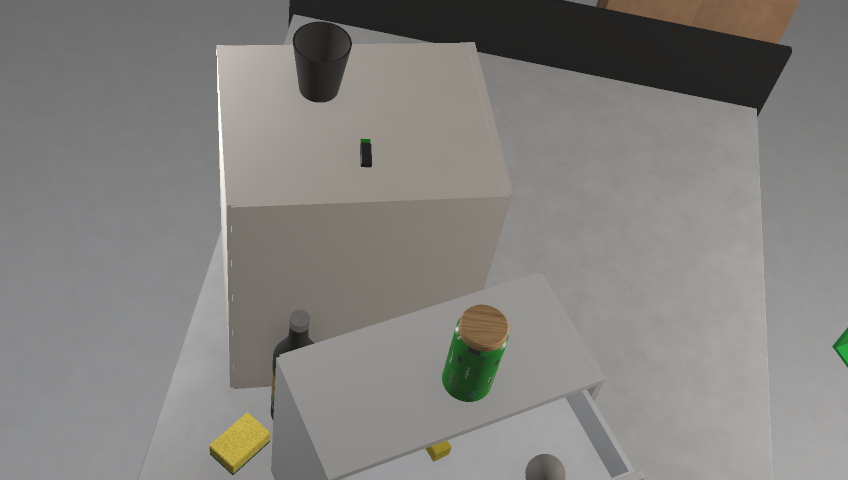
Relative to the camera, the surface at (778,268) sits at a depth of 3.45 metres.
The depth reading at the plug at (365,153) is 1.60 metres.
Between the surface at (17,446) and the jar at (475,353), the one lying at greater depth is the surface at (17,446).
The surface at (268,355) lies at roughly 1.86 metres from the camera.
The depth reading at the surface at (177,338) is 3.03 metres.
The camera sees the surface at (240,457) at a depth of 1.82 metres.
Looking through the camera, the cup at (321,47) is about 1.66 metres away.
